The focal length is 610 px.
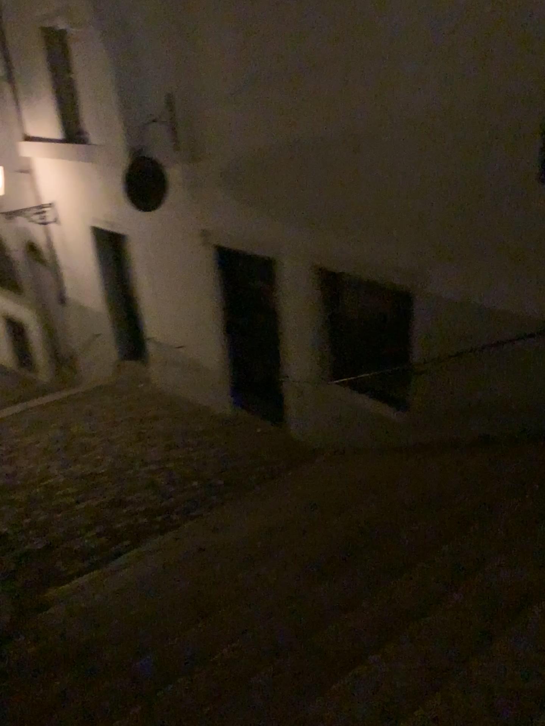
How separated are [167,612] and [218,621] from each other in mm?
510

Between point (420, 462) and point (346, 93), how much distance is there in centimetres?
298

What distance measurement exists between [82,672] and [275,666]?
3.95 ft

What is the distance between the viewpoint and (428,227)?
457cm

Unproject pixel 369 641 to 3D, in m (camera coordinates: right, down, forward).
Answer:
(0.38, 1.10, 2.34)

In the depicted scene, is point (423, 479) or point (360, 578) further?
point (423, 479)

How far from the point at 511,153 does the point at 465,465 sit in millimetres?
2133

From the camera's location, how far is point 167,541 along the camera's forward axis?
4965 millimetres

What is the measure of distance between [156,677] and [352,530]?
1.49 meters

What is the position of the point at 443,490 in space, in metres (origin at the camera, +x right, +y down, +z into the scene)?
(1.10, 0.87, 3.87)

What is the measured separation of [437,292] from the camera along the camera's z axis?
15.4 ft

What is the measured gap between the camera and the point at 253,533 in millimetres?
4371

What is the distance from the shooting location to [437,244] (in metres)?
4.56

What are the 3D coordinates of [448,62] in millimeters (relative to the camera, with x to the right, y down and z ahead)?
(1172, -1937, 4004)

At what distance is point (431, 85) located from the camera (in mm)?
4156

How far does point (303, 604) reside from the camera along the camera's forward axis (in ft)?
9.49

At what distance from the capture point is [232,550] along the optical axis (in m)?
4.17

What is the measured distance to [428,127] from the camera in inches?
168

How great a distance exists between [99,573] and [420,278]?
3.43m
